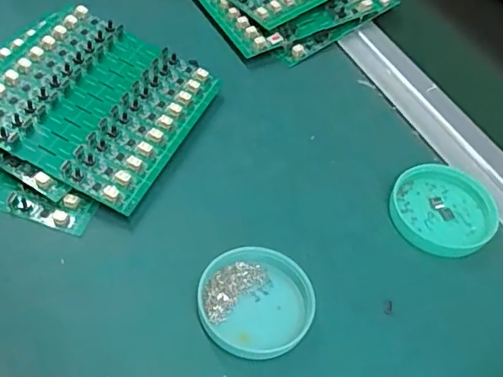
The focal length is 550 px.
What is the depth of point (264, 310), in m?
0.30
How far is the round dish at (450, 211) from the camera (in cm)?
36.5
